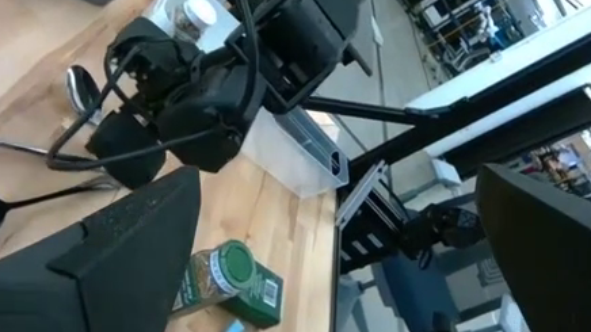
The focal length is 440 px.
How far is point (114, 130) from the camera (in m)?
0.36
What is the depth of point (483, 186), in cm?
10.3
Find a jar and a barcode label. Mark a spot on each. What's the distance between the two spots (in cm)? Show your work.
Jar: pixel (195, 12), depth ~ 54.2 cm
Barcode label: pixel (271, 289), depth ~ 52.1 cm
Difference in the image plane ~ 34.6 cm
Depth difference = 54.2 - 52.1 = 2.1 cm
Distance = sqrt(difference in the image plane**2 + depth difference**2) = sqrt(34.6**2 + 2.1**2) = 34.7 cm
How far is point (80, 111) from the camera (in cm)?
45.4
